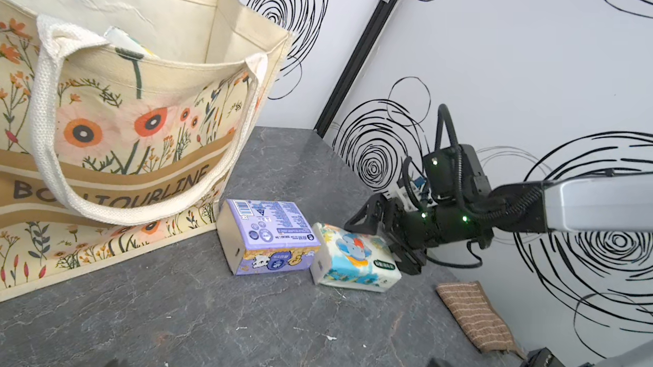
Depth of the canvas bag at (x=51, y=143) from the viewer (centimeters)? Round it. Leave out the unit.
22

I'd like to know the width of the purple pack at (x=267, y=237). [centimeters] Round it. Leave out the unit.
14

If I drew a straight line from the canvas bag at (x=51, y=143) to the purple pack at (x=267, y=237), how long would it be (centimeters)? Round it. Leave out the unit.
32

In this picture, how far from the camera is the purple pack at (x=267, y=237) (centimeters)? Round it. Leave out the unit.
50

